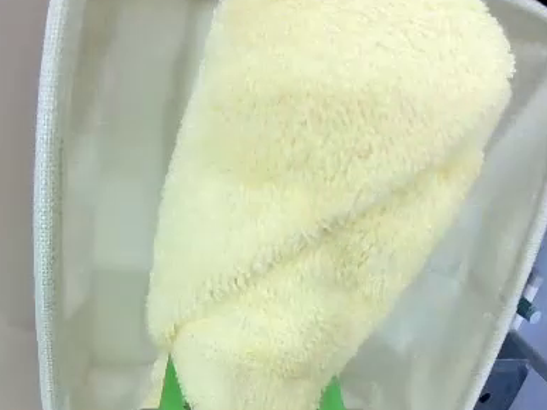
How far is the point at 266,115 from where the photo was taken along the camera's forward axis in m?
0.100

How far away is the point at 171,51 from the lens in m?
0.266

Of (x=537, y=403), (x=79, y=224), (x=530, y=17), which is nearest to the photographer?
(x=530, y=17)

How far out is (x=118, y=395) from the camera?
0.305 m

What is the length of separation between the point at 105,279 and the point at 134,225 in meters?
0.039

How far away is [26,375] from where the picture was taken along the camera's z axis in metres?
0.306

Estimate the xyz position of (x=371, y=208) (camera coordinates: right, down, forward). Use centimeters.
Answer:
(1.9, 0.1, 10.0)

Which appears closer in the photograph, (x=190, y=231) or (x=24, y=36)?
(x=190, y=231)

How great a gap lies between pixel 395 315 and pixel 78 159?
0.219m

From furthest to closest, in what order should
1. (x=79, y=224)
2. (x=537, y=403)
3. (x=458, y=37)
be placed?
1. (x=537, y=403)
2. (x=79, y=224)
3. (x=458, y=37)

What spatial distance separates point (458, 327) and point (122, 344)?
21.0 cm

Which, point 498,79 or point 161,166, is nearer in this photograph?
point 498,79

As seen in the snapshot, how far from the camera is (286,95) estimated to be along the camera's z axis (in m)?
0.098

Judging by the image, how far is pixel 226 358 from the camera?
106 mm

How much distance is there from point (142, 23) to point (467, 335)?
0.246m

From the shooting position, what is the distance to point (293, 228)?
0.329ft

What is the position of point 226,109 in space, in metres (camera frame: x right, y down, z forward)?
(-0.009, -0.019, 0.104)

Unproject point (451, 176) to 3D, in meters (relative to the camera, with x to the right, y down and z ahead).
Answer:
(0.037, -0.007, 0.103)

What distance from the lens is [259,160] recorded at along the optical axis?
0.102 metres

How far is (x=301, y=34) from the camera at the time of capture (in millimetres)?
97

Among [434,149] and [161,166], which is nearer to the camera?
[434,149]

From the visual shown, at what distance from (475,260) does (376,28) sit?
21.2cm

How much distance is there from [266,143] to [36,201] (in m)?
0.099
